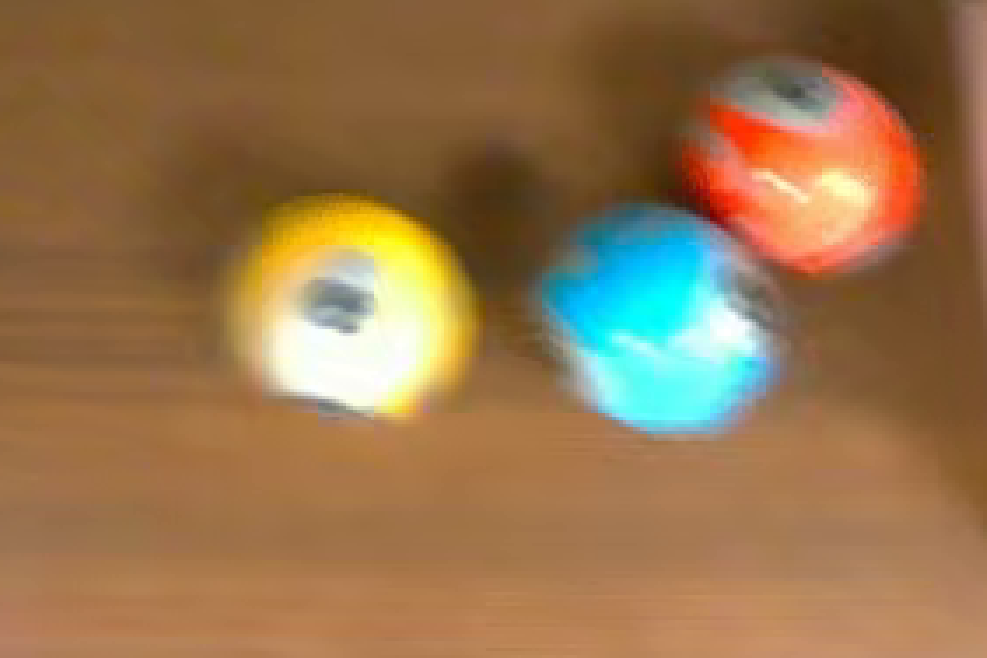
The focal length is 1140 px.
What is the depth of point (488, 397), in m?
0.339
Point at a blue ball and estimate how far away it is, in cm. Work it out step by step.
Position in the image: (663, 320)
Opposite edges: (576, 235), (744, 403)
Size in pixels = √((744 - 576)² + (403 - 235)²) = 238 px
True size ≈ 6.7 cm
Depth = focal length · true size / size in pixels = 1140 · 6.7 / 238 = 32.1 cm
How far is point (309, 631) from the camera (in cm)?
31.9
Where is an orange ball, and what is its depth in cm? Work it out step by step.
Position in the image: (803, 162)
Opposite edges: (748, 239), (867, 88)
Size in pixels = √((867 - 748)² + (239 - 88)²) = 192 px
True size ≈ 5.5 cm
Depth = focal length · true size / size in pixels = 1140 · 5.5 / 192 = 32.7 cm
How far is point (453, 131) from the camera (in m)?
0.360
